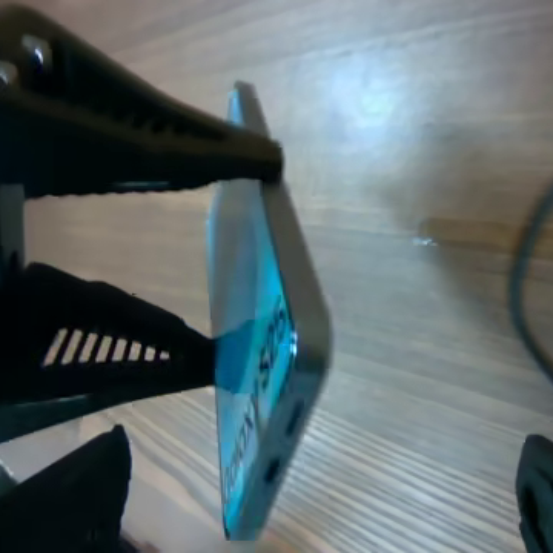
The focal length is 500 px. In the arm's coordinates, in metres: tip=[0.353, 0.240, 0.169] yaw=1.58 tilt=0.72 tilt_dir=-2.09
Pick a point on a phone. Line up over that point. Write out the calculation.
Phone: at (275, 346)
Going straight down, the gripper lands at: (551, 321)
Error right in the image ~ -0.005 m
Error up in the image ~ 0.022 m (as if seen from straight overhead; perspective puts the point's pixel below the landing spot)
Image right, in the arm's axes = (cos(yaw), sin(yaw)) = (cos(1.58), sin(1.58)) = (-0.009, 1.000)
Image up, in the arm's axes = (-sin(yaw), cos(yaw)) = (-1.000, -0.009)
Move = error right * image right + error up * image up = -0.005 * (-0.009, 1.000) + 0.022 * (-1.000, -0.009) = (-0.022, -0.005) m
Goal = tip + move = (0.353, 0.240) + (-0.022, -0.005) = (0.331, 0.235) m
Distance to move = sqrt((-0.022)**2 + (-0.005)**2) = 0.023 m
Lined up to begin with (within 0.02 m)? 0.023 >= 0.02, so no
